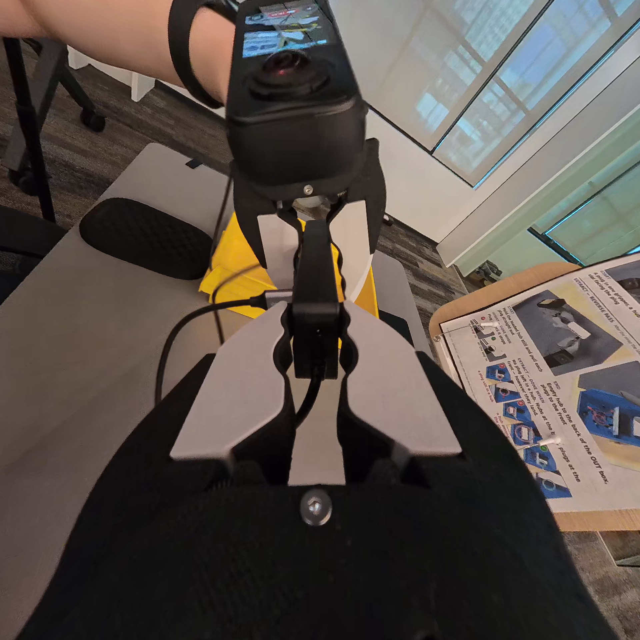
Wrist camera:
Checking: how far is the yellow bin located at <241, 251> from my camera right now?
21.6in
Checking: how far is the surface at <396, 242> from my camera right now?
117.4in
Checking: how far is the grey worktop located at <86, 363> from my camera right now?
12.4in
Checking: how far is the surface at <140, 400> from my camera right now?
12.6in
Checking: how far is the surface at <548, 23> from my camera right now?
82.2in
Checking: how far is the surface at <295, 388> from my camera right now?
17.2in
